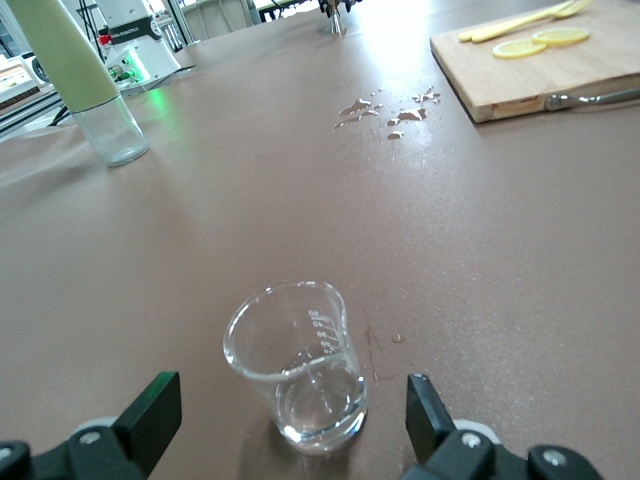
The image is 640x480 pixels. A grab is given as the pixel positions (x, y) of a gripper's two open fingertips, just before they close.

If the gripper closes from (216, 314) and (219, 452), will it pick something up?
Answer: No

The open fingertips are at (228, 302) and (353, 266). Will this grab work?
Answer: No

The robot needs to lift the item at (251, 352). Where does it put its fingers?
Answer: [[220, 351], [366, 314]]

